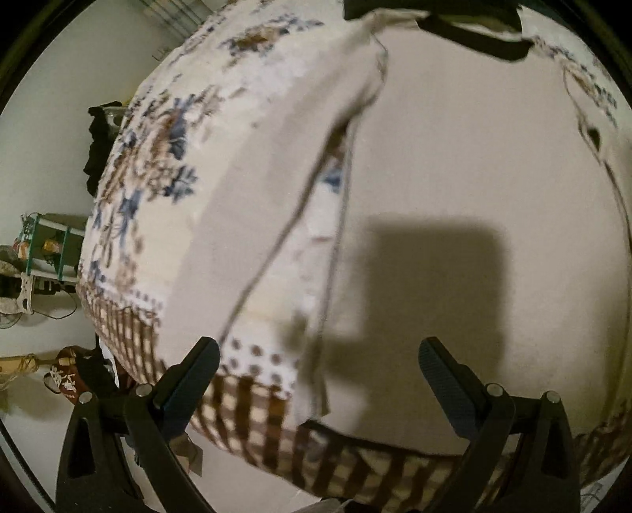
1. checking depth order, the surface at <323, 229> or the surface at <177, 405> nearer the camera?
The surface at <177, 405>.
2. Distance from camera: which is greater, the surface at <471, 153> or the surface at <149, 324>?
The surface at <149, 324>.
3. Work out how far the surface at <510, 265> is from the camera's viewpoint.
124 mm.
4. Of the surface at <165, 360> and the surface at <185, 180>, is the latter farther from the camera?
Yes.
5. If you stretched a string from the surface at <177, 405> straight to the surface at <185, 180>, how long would it be?
261 mm.
6. Any idea how far the surface at <323, 229> is from the surface at <165, 360>?
218 mm.
